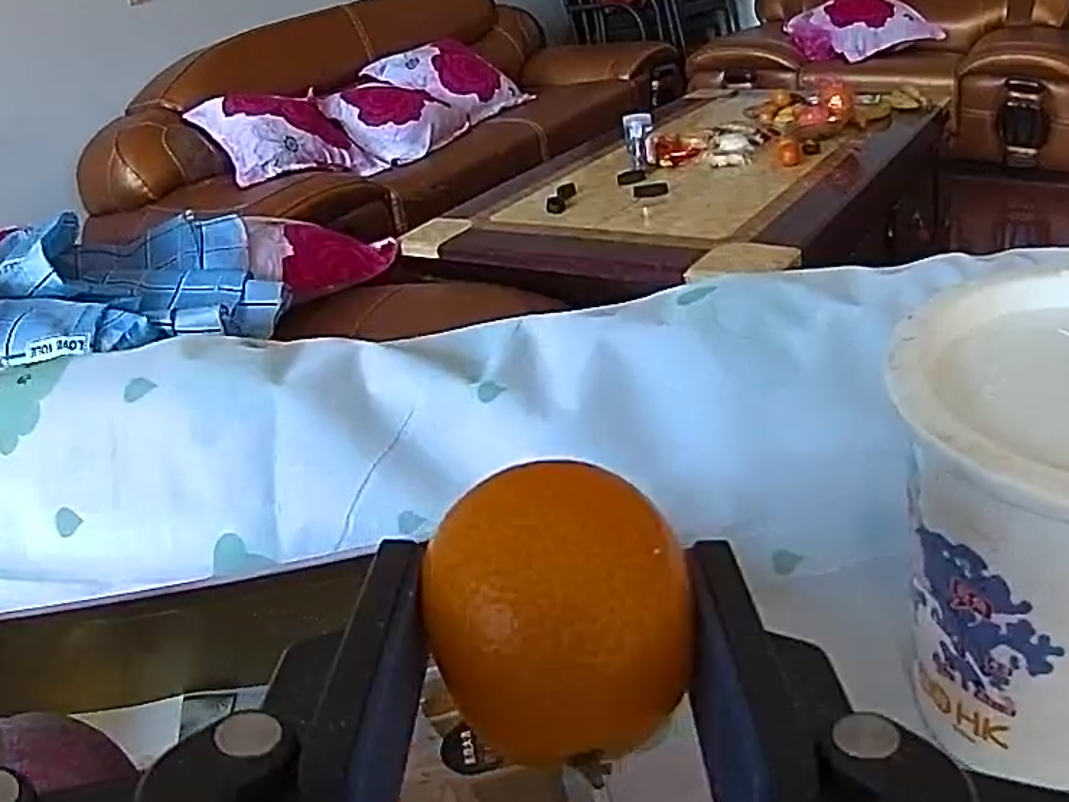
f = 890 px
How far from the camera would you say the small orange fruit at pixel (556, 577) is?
0.100m
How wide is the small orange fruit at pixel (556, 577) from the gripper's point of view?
0.032m
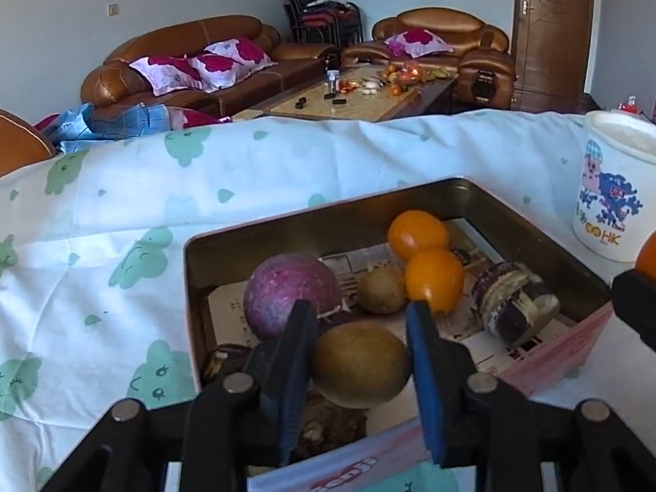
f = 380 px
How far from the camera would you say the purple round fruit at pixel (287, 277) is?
0.176m
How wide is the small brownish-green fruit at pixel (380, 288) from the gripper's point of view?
0.027m
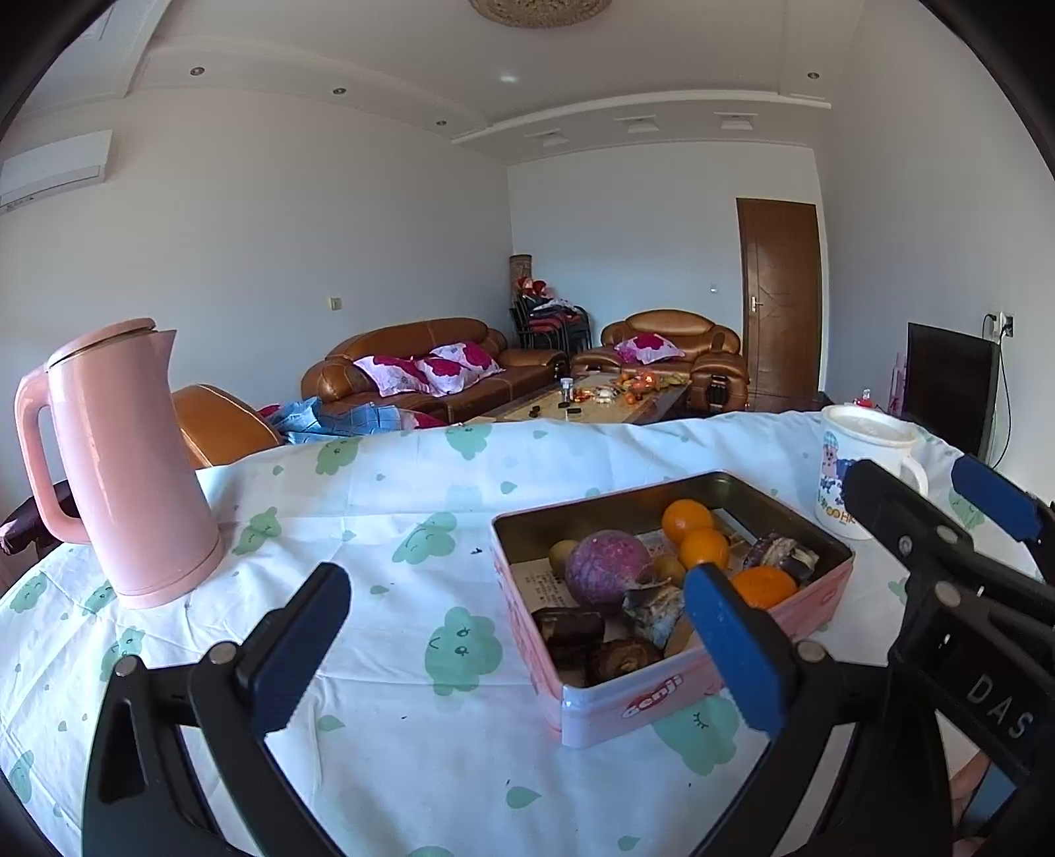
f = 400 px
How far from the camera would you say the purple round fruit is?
0.213m
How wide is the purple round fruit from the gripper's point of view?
0.049m
